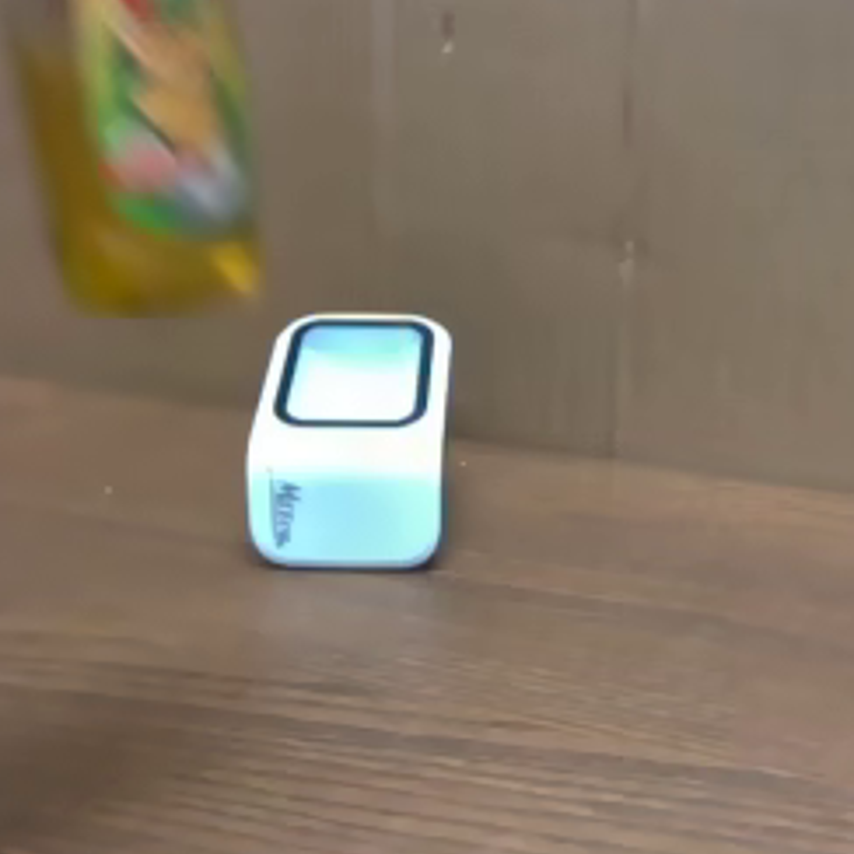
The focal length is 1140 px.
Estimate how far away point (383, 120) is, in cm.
62.9
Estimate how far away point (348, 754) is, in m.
0.411
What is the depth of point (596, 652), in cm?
47.3
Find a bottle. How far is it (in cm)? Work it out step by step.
Pixel: (117, 22)
Opposite edges: (24, 106), (241, 63)
Span in pixels = √((241 - 24)² + (106 - 63)²) = 221 px
Real span ≈ 6.0 cm
Distance = focal length × real span / span in pixels = 1140 × 6.0 / 221 = 31.0 cm
